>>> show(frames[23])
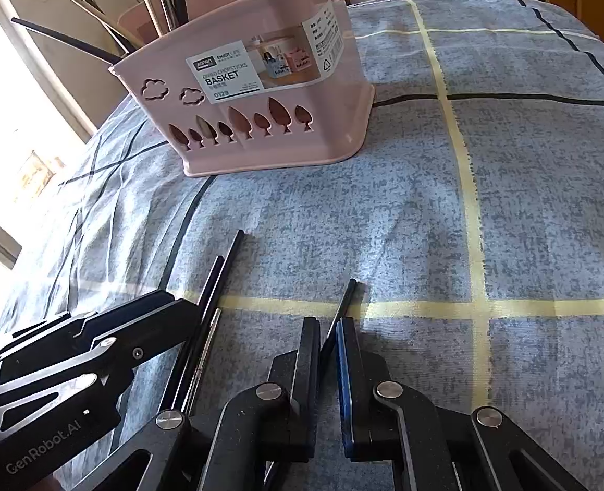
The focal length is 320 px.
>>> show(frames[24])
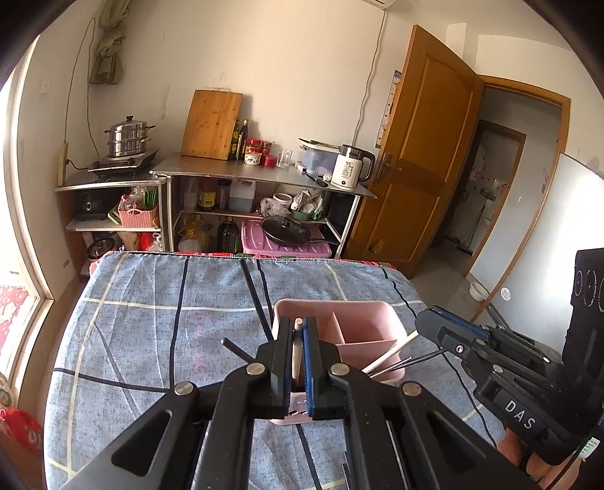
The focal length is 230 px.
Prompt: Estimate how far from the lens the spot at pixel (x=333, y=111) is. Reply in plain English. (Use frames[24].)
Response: It's 131.6 centimeters away.

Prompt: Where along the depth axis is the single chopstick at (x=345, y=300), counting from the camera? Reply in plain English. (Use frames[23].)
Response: 13.4 centimeters, roughly.

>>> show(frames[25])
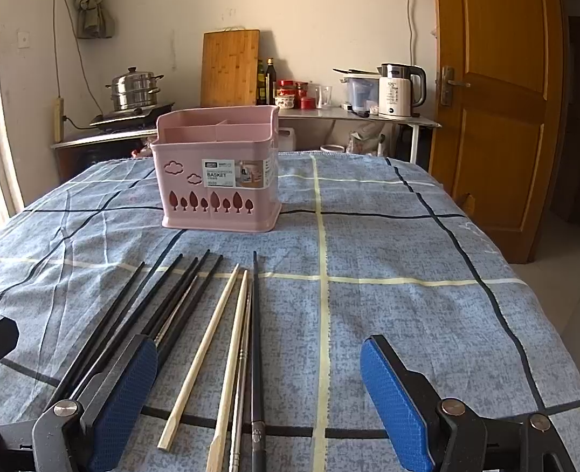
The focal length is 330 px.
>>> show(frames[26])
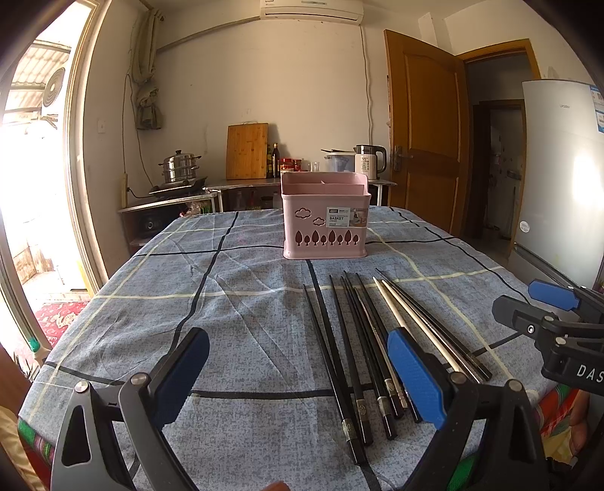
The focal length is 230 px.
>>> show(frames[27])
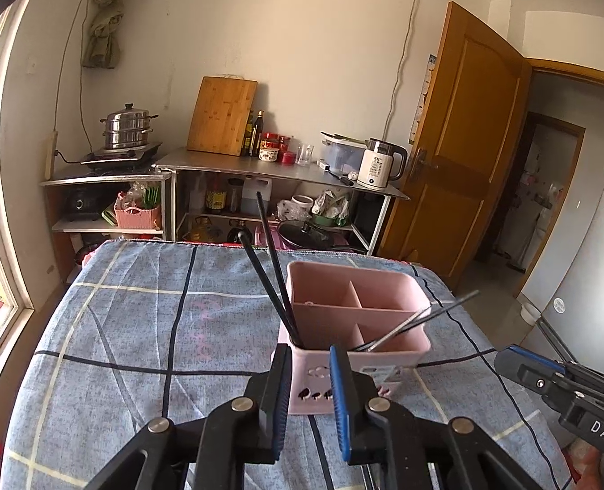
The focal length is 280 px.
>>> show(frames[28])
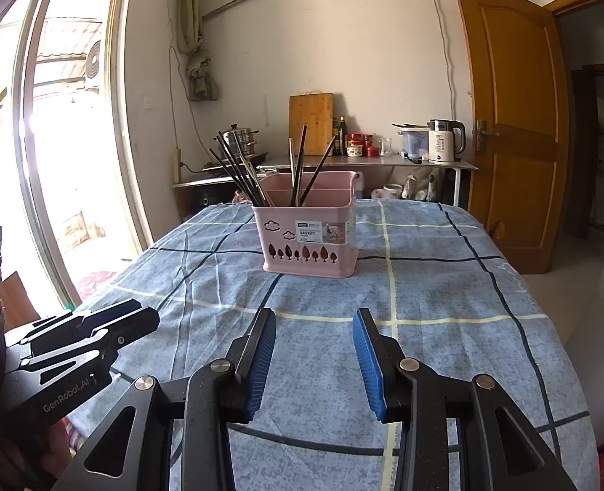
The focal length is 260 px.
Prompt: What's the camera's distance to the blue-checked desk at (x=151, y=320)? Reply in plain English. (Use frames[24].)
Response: It's roughly 32.1 centimeters from the lens.

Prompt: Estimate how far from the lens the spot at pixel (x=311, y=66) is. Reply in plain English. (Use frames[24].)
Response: I'd estimate 108.9 centimeters.

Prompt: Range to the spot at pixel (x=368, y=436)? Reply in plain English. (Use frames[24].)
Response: The depth is 4.9 centimeters.

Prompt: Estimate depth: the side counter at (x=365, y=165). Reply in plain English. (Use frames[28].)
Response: Approximately 126.6 centimeters.

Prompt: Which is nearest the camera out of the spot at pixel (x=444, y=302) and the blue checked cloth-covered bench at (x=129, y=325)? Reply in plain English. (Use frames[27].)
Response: The nearer one is the blue checked cloth-covered bench at (x=129, y=325).

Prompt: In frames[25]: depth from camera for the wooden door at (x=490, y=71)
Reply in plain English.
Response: Around 121.4 centimeters.

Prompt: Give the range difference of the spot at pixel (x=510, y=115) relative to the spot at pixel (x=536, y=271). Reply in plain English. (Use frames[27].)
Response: Close to -77.8 centimeters.

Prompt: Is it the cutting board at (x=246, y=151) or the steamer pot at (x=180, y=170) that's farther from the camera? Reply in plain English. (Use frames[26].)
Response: The cutting board sits farther back.

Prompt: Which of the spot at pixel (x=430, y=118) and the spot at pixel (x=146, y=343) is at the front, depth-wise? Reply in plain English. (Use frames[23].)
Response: the spot at pixel (x=146, y=343)

